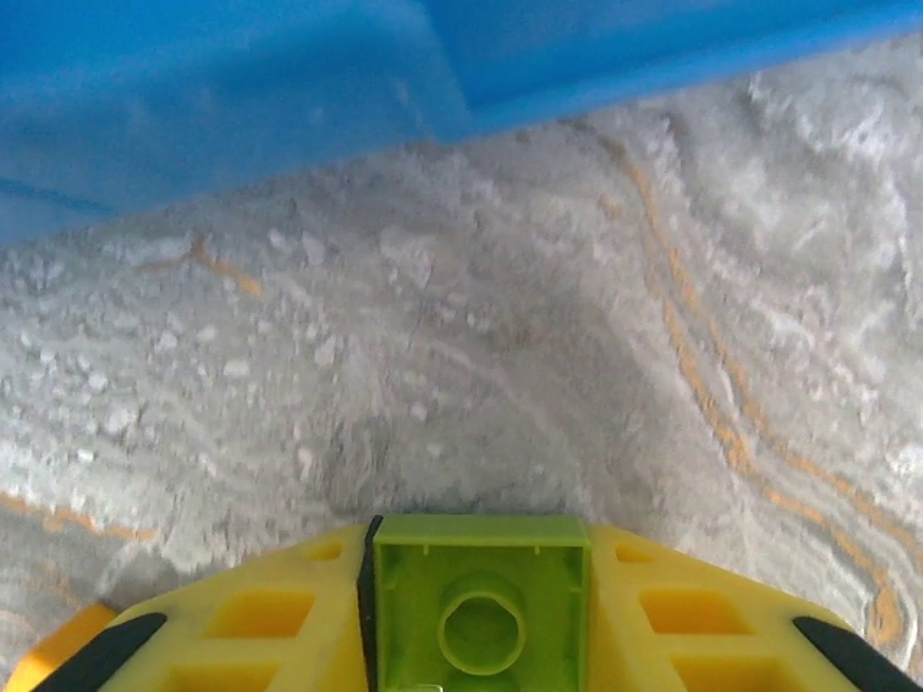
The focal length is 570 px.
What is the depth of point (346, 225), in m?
0.09
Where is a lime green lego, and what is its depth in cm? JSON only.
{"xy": [482, 597], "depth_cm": 7.9}
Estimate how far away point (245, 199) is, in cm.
9.3
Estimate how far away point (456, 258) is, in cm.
9.2
